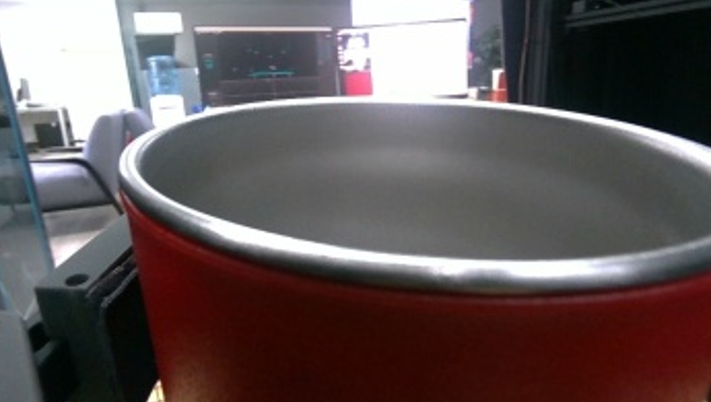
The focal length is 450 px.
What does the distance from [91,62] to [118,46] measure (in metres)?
0.261

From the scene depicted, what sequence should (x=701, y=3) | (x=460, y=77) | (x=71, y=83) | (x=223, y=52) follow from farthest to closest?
1. (x=71, y=83)
2. (x=460, y=77)
3. (x=223, y=52)
4. (x=701, y=3)

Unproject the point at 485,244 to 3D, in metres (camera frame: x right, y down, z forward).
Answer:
(0.041, 0.014, 0.140)

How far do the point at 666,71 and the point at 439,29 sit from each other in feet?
3.311

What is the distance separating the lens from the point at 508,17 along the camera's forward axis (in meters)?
1.422

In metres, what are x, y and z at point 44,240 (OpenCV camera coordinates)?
(-1.166, 0.147, 1.666)

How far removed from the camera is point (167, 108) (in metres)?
3.668

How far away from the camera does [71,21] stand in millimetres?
3718

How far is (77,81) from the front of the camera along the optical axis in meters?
3.736

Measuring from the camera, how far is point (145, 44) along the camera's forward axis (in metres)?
3.837

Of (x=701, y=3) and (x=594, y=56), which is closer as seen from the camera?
(x=701, y=3)

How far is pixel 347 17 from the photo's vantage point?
3798 millimetres

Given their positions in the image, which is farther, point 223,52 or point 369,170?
point 223,52

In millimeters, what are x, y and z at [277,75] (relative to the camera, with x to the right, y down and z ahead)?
(-321, -514, 1833)

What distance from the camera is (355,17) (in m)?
3.582

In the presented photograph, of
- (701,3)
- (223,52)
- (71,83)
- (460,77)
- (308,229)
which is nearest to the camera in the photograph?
(308,229)

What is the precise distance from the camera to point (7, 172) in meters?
1.442

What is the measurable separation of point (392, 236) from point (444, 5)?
12.894 feet

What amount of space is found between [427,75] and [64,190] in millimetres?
2298

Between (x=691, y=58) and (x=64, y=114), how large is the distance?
384.9 cm

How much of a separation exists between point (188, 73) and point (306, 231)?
4079 millimetres

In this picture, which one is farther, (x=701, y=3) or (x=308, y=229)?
(x=701, y=3)

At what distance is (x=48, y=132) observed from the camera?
3.363 meters
